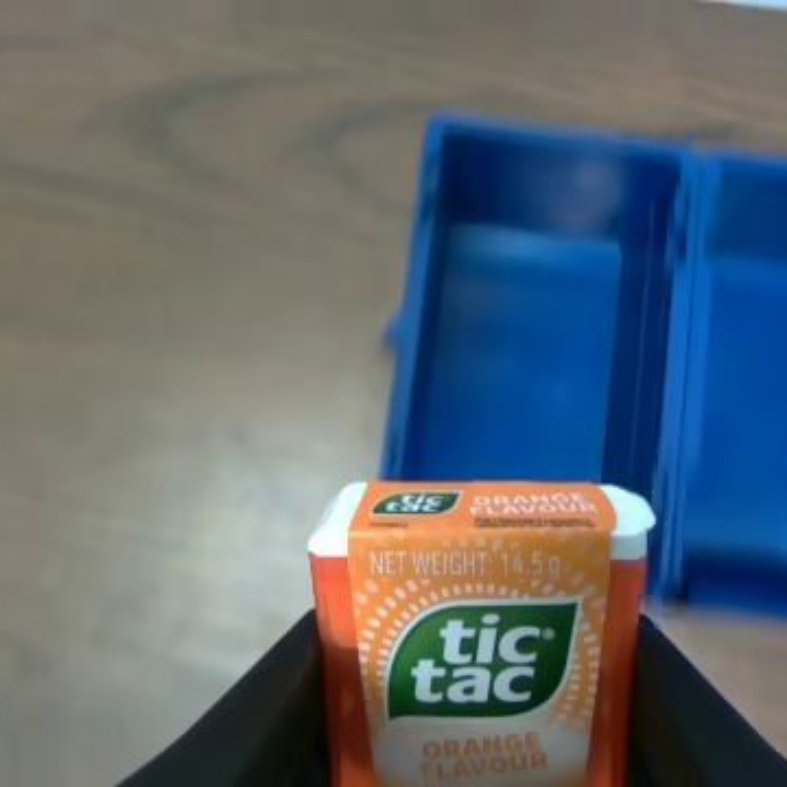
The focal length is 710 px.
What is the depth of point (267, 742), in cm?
6.9
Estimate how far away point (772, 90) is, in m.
0.34
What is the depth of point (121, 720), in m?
0.30
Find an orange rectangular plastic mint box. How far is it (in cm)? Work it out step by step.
Pixel: (475, 576)
Edge pixels: (322, 635), (635, 635)
Apparent size = 635 - 322 = 313 px
True size ~ 3.3 cm
Distance from the camera = focal length * true size / apparent size = 710 * 3.3 / 313 = 7.5 cm
